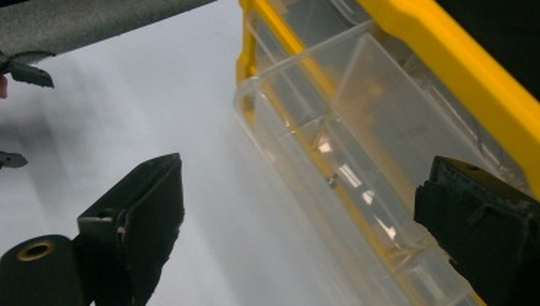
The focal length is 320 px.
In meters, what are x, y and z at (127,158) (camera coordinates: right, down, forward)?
(-0.193, 0.007, 0.429)

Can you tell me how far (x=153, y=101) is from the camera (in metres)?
0.466

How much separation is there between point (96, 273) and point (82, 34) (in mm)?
1527

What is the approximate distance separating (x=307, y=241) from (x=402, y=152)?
0.811ft

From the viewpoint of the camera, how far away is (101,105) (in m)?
0.457

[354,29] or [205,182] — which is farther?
[205,182]

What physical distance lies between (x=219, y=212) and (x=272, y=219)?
0.071 meters

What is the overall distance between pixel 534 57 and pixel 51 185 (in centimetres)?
48.5

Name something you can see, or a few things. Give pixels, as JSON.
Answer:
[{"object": "clear drawer", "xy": [342, 162]}]

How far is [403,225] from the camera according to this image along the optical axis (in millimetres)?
233

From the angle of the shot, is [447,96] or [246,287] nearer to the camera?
[447,96]

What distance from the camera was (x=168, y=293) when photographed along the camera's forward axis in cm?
36.9

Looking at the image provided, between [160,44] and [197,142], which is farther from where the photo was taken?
[160,44]

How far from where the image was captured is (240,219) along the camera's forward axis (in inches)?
16.13

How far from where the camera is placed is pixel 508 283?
2.50 inches

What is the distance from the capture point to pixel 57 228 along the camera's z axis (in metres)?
0.386

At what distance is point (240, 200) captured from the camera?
41.9 centimetres

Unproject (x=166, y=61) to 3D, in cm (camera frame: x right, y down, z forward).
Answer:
(-16.1, -14.2, 49.5)
